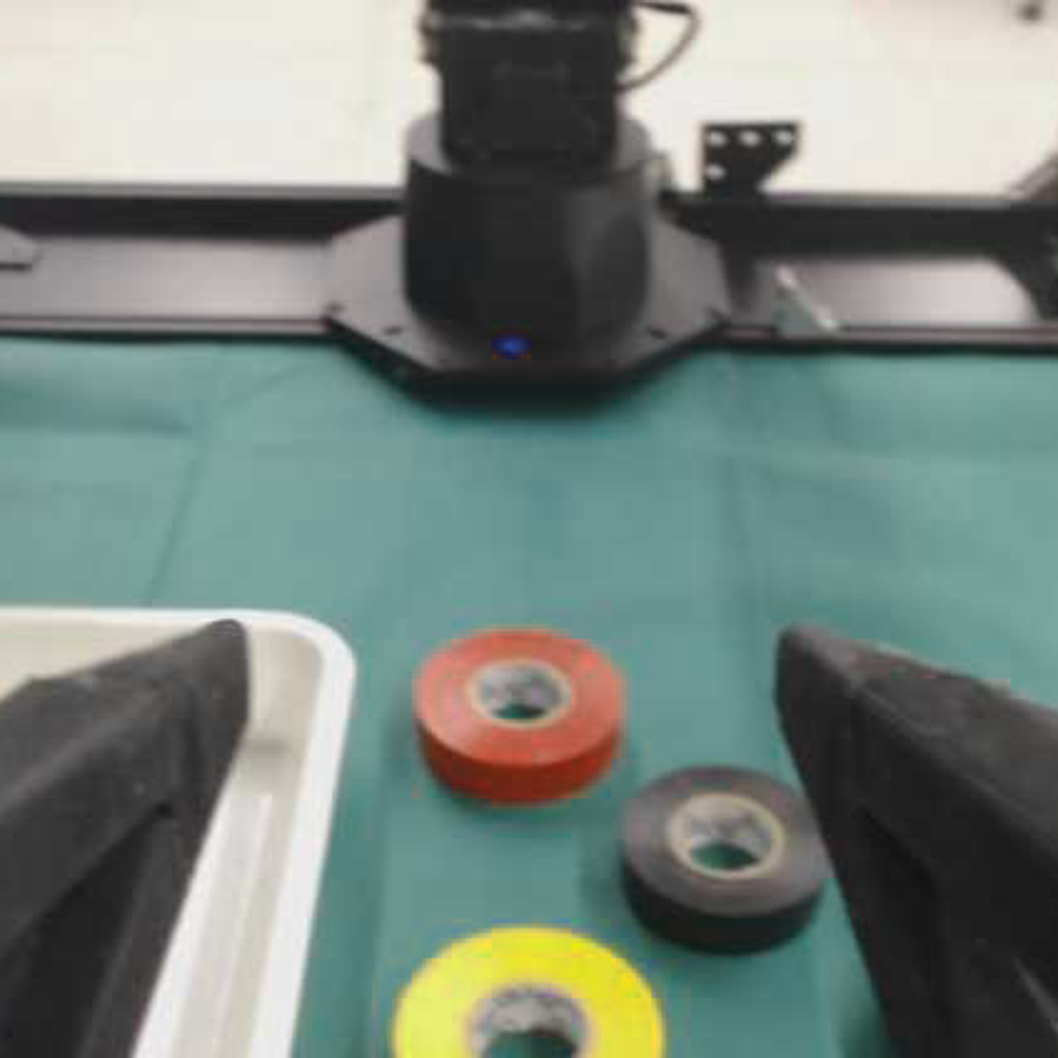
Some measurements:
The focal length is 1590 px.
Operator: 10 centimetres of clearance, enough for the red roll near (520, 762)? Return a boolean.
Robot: true
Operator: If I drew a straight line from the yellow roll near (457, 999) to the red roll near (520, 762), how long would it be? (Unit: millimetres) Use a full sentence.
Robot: The direct distance between the yellow roll near (457, 999) and the red roll near (520, 762) works out to 105 millimetres.
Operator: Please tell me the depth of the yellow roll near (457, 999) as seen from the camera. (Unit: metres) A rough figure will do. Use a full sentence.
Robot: Relative to the camera, the yellow roll near (457, 999) sits at a depth of 0.45 metres.
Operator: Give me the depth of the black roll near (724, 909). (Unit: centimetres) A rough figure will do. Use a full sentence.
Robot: Measured from the camera, the black roll near (724, 909) is 48 centimetres away.
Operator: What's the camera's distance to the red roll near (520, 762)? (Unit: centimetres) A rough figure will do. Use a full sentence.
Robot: The red roll near (520, 762) lies at roughly 54 centimetres from the camera.
